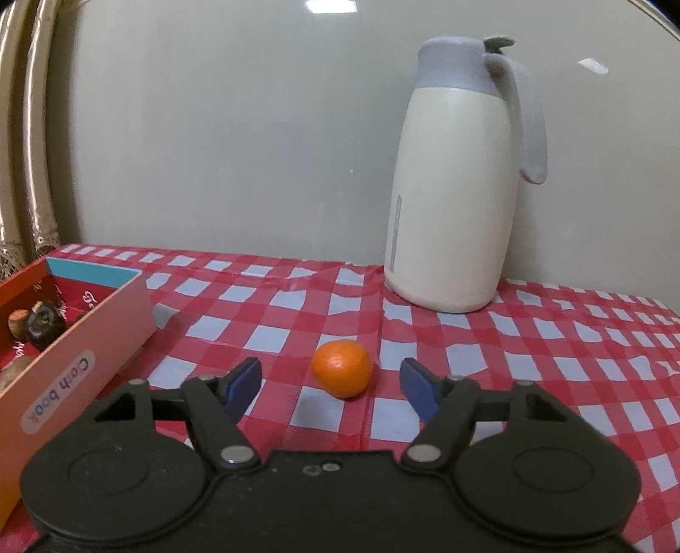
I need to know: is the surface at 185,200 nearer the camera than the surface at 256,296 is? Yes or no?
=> no
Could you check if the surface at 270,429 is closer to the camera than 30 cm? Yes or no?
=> yes
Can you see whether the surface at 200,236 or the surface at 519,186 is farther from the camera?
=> the surface at 200,236
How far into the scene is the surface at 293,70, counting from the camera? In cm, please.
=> 33.8 cm
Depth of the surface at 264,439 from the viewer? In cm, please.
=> 16.7 cm
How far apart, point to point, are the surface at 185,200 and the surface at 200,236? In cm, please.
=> 6.2 cm
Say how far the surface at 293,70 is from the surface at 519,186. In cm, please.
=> 33.2 cm
